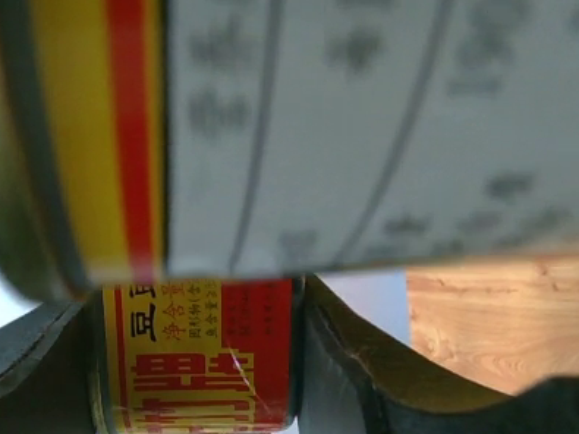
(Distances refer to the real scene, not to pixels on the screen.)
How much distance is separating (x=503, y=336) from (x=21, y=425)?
663mm

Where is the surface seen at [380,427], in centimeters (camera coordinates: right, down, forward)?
(0.9, 2.2, 6.2)

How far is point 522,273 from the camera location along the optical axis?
0.636 metres

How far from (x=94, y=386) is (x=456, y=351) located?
720 mm

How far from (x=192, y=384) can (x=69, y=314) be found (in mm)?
31

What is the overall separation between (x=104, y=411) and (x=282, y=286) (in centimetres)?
4.6

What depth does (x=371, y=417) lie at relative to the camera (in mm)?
65

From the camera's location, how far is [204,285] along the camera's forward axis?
115 millimetres

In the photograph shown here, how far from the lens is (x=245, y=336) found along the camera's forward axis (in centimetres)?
11.9

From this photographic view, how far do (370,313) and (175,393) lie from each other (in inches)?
33.41

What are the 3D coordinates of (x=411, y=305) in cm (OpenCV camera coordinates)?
(18.3, 13.5, 89.7)

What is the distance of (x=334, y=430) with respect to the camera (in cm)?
8.4

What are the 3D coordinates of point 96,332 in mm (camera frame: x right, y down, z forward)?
(-40, 24, 114)

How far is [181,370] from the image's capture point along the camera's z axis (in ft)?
0.389

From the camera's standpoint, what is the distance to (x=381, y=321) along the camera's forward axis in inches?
37.20

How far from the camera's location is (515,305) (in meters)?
0.648

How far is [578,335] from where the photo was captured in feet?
1.830
